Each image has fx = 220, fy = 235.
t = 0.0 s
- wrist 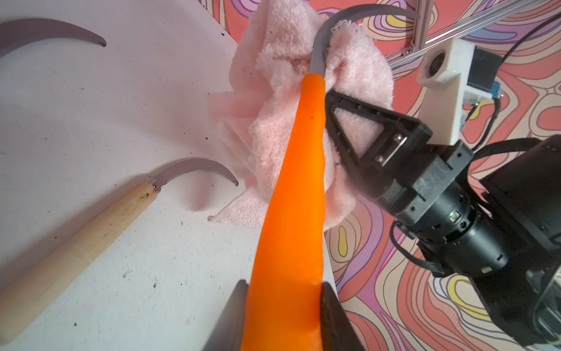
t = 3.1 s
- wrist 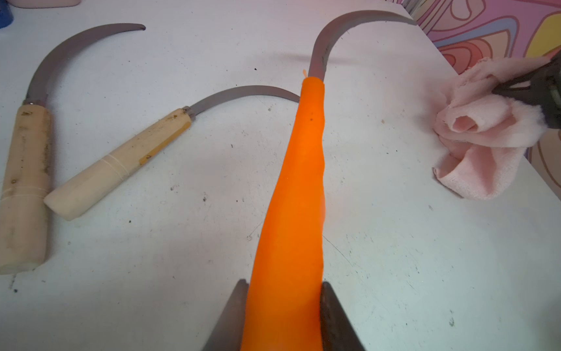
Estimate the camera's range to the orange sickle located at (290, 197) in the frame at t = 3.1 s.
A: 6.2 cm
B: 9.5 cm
B
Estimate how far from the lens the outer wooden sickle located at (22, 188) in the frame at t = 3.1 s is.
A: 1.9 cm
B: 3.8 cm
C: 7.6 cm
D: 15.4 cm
D
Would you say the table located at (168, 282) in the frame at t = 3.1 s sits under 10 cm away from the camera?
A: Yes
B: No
B
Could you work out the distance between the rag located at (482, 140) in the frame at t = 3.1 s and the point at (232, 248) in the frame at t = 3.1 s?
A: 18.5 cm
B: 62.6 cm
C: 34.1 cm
C
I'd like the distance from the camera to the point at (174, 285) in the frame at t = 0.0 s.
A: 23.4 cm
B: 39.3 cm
A
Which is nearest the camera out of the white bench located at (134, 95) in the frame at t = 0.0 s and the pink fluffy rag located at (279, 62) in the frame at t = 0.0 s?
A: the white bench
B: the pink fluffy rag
B
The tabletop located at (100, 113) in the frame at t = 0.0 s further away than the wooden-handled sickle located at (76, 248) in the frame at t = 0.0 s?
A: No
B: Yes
B
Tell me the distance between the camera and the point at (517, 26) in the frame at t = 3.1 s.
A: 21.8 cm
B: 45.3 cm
B
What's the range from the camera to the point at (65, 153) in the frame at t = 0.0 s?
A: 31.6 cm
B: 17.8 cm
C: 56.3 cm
B
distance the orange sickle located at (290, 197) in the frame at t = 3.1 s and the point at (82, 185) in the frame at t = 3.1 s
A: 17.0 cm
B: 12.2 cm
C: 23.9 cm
A
